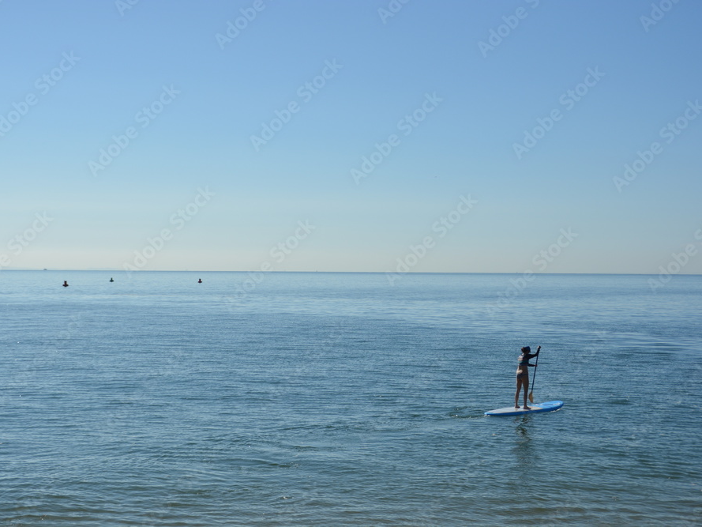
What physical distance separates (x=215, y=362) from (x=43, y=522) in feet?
86.9

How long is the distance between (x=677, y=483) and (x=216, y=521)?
1354 centimetres

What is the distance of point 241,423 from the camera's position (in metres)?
25.7

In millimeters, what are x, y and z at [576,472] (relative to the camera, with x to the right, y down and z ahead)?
(7082, 6573, 20086)

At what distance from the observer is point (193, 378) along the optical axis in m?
36.2

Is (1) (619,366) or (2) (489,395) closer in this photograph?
(2) (489,395)

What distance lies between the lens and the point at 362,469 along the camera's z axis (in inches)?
788

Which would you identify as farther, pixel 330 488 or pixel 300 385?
pixel 300 385

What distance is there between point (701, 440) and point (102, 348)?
136ft

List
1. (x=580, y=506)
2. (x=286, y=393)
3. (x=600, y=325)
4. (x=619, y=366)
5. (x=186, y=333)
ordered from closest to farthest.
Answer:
(x=580, y=506), (x=286, y=393), (x=619, y=366), (x=186, y=333), (x=600, y=325)

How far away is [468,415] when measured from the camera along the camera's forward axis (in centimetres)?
2724

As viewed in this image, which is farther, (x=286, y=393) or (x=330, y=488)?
(x=286, y=393)

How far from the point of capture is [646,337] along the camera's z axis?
59.2 metres

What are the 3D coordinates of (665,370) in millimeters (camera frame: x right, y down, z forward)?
(19512, 6686, 39845)

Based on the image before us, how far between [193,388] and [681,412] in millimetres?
23199

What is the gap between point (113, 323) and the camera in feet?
242

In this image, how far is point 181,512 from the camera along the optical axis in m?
16.7

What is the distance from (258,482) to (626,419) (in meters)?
16.3

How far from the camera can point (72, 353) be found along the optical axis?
152ft

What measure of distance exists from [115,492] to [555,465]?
1363cm

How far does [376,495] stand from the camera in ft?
58.9

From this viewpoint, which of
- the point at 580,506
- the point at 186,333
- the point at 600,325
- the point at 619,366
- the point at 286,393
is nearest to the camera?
the point at 580,506

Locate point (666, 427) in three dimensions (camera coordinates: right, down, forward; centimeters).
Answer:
(1262, 655, 2565)
